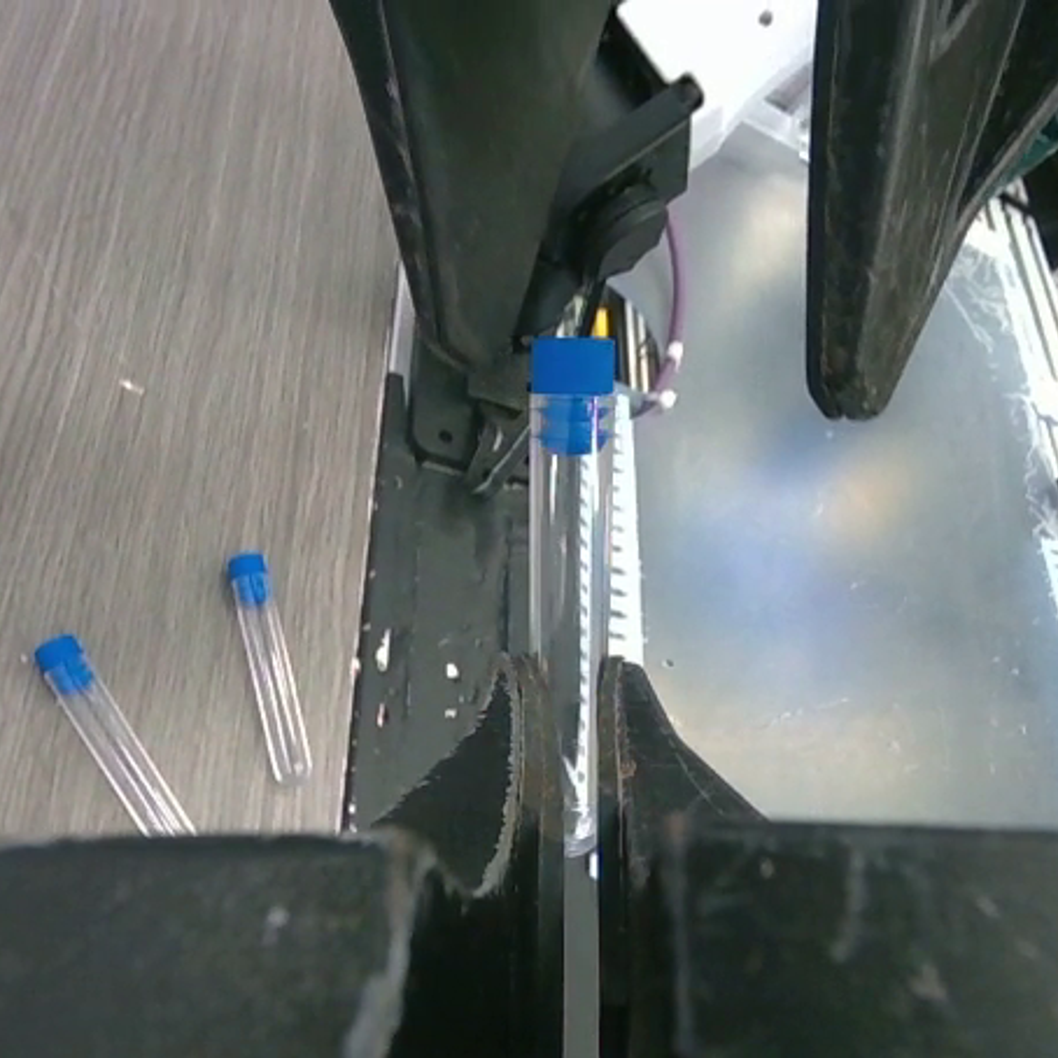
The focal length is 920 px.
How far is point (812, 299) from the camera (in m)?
0.099
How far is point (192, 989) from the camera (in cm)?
3.1
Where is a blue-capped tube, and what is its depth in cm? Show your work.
Position in the image: (276, 688)
Edge pixels: (245, 552), (295, 782)
Apparent span = sqrt((295 - 245)^2 + (782 - 552)^2) = 235 px
True span ≈ 8.4 cm
Depth = focal length * true span / apparent span = 920 * 8.4 / 235 = 32.9 cm
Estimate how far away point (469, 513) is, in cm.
40.0
